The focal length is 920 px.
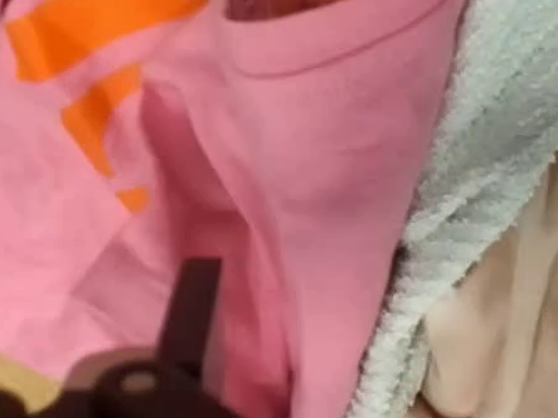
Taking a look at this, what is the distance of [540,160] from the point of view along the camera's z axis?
20.3 centimetres

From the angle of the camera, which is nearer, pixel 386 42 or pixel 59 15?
pixel 386 42

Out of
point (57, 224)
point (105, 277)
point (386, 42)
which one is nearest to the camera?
point (386, 42)

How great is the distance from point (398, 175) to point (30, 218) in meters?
0.149

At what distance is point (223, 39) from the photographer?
0.193 meters

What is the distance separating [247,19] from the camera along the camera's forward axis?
0.664 feet

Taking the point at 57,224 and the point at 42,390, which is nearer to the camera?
the point at 57,224

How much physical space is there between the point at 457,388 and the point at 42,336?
0.172 m

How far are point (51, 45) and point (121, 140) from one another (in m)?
0.033

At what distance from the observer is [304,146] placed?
199 mm

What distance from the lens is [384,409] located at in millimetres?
241

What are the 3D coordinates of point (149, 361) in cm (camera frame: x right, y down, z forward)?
(-1.7, 2.0, 12.0)

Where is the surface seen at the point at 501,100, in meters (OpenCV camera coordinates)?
(0.049, -0.024, 0.201)

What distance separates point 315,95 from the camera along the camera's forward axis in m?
0.193

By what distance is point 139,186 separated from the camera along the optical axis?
0.868 feet

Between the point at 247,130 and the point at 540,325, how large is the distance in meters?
0.081

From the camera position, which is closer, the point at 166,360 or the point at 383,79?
the point at 166,360

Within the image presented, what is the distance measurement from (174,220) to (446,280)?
76mm

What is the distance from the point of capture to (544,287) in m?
0.212

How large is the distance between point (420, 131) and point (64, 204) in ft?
0.466

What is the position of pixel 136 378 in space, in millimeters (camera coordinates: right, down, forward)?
(-17, 21, 115)

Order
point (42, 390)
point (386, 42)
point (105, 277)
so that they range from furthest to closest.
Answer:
point (42, 390) → point (105, 277) → point (386, 42)

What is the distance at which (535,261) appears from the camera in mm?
210
